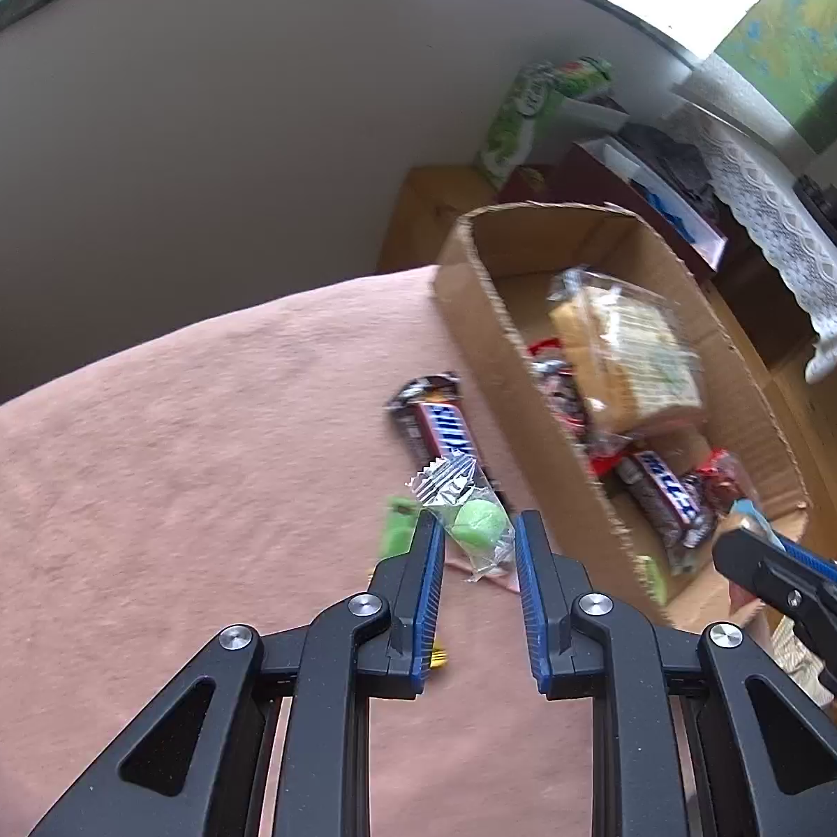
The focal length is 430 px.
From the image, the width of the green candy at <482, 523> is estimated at 0.013 m.
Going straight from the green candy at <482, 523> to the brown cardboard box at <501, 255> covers 0.200 m.
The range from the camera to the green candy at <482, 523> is 0.110 m.
